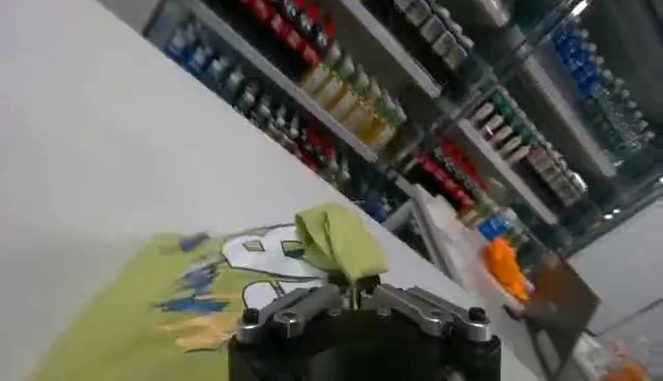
Q: How distant is the point at column 599, row 234 from the point at column 495, row 146? (in millimetres) No need to be exact. Format: JSON
A: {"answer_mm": 817}
Q: For this photo, is the point at column 599, row 234 or the point at column 151, row 272 closer to the camera? Format: JSON
A: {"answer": "point at column 151, row 272"}
Q: Find the depth of the point at column 101, row 64. (in millimetres) No need to be exact. Format: JSON
A: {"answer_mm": 410}
